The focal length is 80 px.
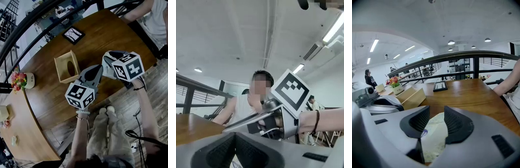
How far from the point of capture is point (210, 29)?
2319 mm

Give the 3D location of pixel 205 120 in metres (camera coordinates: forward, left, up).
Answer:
(0.375, 0.347, -0.242)

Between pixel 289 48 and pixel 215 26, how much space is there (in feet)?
10.014

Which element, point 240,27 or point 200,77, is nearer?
point 240,27

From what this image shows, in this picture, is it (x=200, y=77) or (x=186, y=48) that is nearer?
(x=186, y=48)

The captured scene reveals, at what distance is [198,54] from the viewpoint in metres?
3.620

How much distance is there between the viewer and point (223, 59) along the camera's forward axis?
4.360 metres

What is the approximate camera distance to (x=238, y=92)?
5777mm

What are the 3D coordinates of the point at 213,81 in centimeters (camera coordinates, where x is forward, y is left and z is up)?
(528.5, 365.0, 33.6)

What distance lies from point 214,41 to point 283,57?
3.411 meters

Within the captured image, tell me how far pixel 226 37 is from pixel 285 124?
144.19 inches

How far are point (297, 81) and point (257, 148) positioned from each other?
0.130m

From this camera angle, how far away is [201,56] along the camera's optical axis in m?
3.885

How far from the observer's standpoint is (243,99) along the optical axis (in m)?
0.718

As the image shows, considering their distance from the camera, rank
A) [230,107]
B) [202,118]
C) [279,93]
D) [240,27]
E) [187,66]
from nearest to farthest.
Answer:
[279,93]
[202,118]
[230,107]
[240,27]
[187,66]

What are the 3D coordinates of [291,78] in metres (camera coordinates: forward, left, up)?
(0.147, -0.059, 0.010)

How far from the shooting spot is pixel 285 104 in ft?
0.411

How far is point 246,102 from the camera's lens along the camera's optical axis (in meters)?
0.703

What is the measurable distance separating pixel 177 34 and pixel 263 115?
4706mm

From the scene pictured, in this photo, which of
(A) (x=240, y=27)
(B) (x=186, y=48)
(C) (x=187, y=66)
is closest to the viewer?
(A) (x=240, y=27)

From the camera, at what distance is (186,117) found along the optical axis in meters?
0.289

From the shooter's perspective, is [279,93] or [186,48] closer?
[279,93]

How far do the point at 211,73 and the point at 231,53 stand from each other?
235.7 cm
